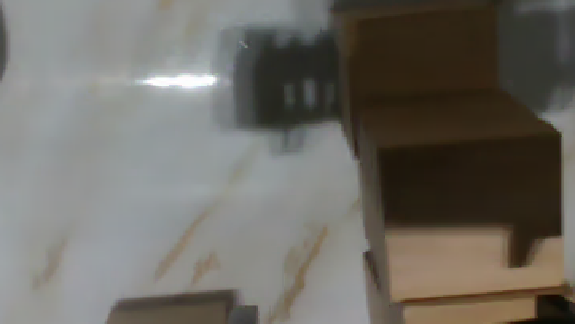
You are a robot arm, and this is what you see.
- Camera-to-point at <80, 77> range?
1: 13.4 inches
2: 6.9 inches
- 1
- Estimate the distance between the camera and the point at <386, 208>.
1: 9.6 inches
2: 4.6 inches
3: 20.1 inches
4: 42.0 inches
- 1
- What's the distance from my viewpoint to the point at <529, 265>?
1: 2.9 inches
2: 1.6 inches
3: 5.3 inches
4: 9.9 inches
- 4
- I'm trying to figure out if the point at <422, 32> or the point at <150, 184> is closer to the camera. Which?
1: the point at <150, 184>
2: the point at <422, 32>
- 2
